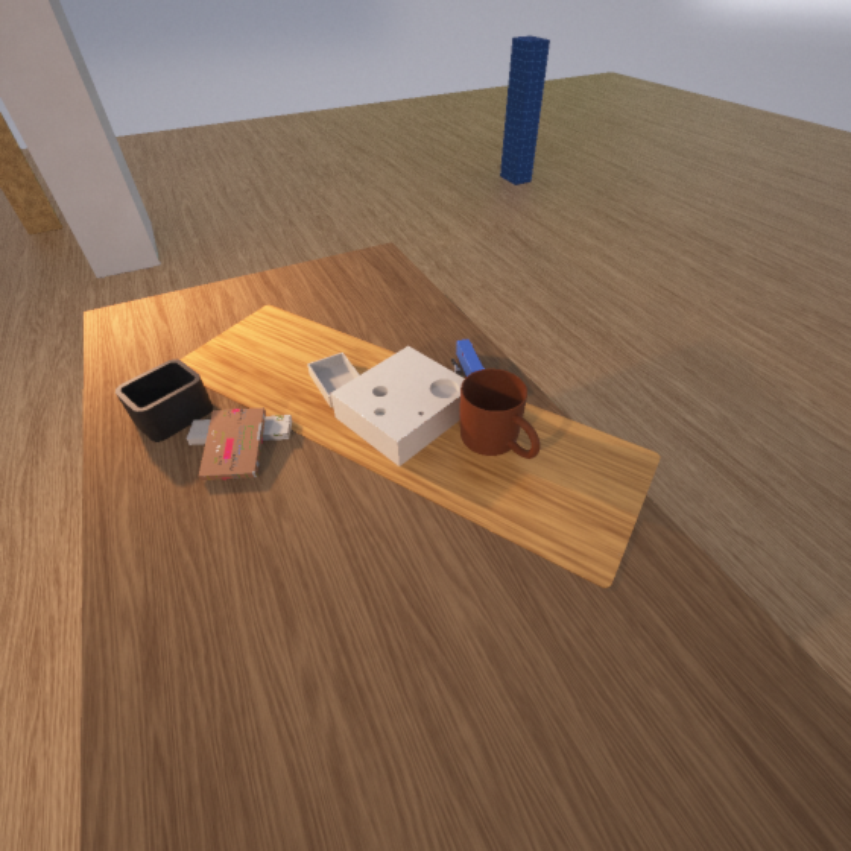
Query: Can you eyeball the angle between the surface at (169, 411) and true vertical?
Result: 0°
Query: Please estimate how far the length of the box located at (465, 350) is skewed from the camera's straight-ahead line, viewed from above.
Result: 12°
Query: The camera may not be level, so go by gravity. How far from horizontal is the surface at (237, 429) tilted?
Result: 10°
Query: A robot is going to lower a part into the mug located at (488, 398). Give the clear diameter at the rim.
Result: 0.073 meters
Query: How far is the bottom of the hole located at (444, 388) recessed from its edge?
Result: 0.010 meters
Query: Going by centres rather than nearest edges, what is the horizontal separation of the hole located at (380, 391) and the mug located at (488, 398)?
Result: 0.141 meters
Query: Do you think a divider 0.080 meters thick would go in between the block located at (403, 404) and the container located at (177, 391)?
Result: yep
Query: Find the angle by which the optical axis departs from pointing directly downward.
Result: 45°
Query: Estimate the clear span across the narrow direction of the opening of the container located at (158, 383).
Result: 0.058 meters
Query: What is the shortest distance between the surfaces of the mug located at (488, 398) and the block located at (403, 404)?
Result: 0.006 meters
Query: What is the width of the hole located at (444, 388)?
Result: 0.037 meters
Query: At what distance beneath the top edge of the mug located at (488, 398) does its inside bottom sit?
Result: 0.071 meters
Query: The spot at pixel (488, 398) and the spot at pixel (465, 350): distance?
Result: 0.110 meters
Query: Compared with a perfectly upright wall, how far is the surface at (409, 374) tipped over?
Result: 90°
